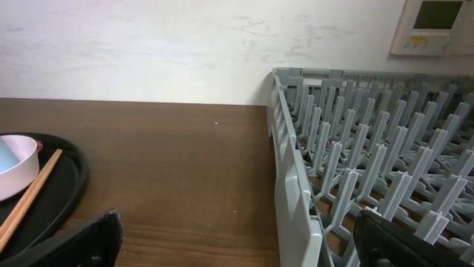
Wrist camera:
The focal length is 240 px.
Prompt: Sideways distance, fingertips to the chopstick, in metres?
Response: left: 0.261

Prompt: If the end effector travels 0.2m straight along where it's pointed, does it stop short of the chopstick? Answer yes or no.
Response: no

